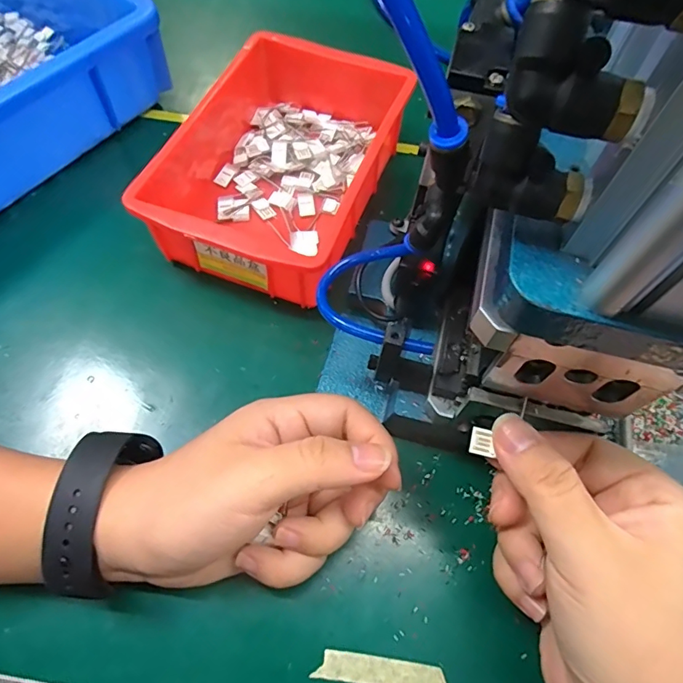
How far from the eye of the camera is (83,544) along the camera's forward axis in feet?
0.660

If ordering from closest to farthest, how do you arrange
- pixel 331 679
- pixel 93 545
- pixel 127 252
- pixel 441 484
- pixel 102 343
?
pixel 93 545
pixel 331 679
pixel 441 484
pixel 102 343
pixel 127 252

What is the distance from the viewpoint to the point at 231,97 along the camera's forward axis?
0.372 m

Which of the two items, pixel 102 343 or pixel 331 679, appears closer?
pixel 331 679

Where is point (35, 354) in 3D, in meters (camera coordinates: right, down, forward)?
(-0.196, 0.008, 0.301)

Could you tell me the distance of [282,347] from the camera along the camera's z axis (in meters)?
0.310

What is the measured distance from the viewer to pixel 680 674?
6.13 inches

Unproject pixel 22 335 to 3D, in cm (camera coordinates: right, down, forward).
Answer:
(-20.7, -0.4, 30.5)

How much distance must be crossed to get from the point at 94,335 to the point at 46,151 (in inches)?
5.92

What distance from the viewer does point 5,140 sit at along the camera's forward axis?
1.021 feet

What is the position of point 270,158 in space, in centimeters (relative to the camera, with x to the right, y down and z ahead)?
(-5.6, -14.3, 36.9)

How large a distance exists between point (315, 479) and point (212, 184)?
0.263m

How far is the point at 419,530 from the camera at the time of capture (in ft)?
0.858

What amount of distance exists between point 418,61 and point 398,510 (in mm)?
218

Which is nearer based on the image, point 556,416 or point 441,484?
point 556,416

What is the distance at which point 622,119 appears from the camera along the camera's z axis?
0.324ft

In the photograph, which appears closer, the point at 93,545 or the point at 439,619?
the point at 93,545

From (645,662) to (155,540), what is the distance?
0.599ft

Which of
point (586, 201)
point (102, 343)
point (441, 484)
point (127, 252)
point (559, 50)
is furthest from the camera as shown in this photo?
point (127, 252)

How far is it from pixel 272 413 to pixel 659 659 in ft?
0.549

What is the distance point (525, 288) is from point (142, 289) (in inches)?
10.62

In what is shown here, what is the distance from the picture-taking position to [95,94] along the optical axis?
34.6 centimetres

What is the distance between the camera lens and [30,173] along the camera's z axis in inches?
13.62
